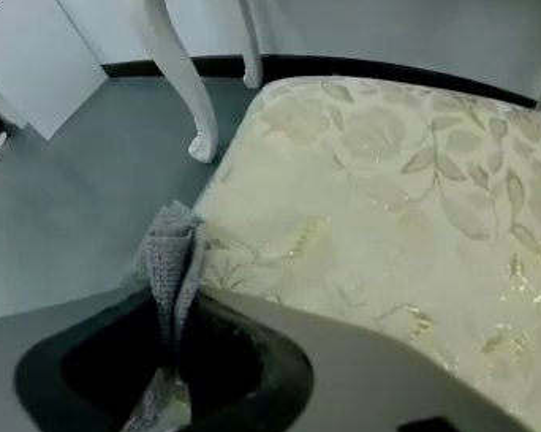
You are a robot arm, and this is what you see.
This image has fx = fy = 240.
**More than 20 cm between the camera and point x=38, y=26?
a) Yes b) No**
a)

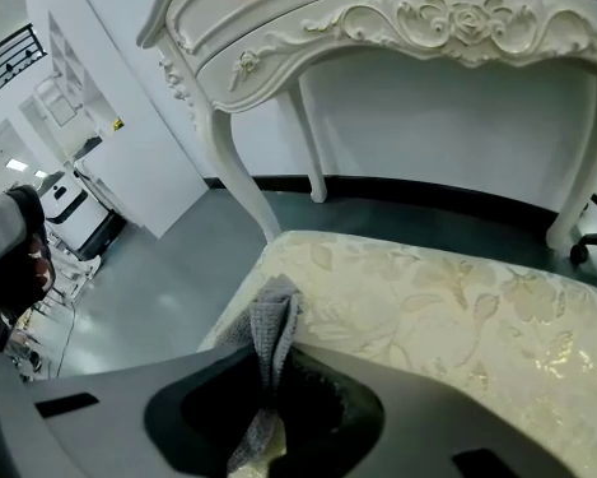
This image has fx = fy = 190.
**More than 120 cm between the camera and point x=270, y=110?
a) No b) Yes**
a)

